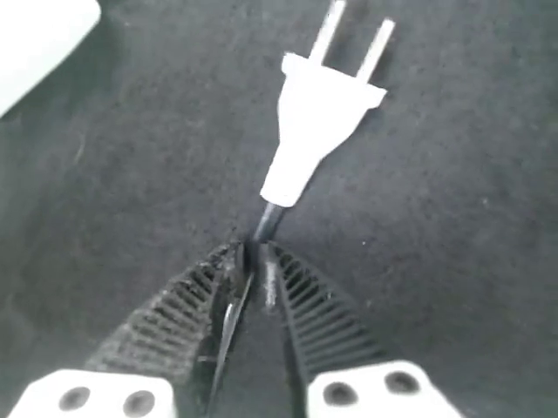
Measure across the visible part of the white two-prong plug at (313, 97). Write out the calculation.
Real size: about 2.4 cm
Edges: (282, 71), (353, 131)
Size in the image = sqrt((353 - 282)^2 + (131 - 71)^2) = 93 px
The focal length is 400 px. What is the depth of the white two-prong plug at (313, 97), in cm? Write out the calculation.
Distance from the camera = focal length * real size / size in the image = 400 * 2.4 / 93 = 10.3 cm
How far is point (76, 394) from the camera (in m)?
0.074
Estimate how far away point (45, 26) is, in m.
0.092
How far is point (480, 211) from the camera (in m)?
0.109
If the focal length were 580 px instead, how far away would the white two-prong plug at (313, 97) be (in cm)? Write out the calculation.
Distance from the camera = focal length * real size / size in the image = 580 * 2.4 / 93 = 15.0 cm
